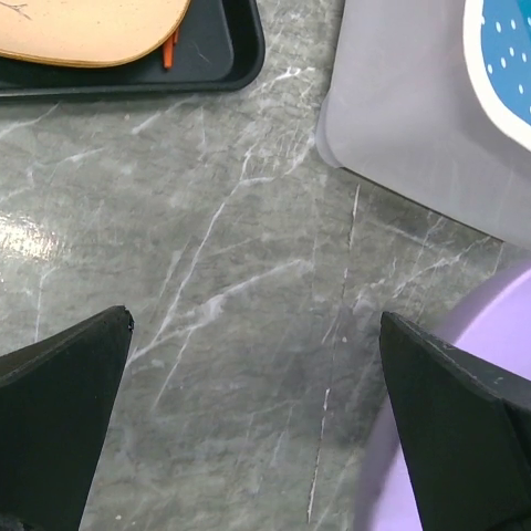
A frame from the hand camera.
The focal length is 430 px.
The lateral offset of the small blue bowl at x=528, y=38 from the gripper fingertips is 22.9 centimetres right.
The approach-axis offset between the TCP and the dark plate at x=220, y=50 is 24.8 centimetres.
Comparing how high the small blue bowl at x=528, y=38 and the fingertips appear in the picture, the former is higher.
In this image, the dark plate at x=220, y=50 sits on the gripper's left.
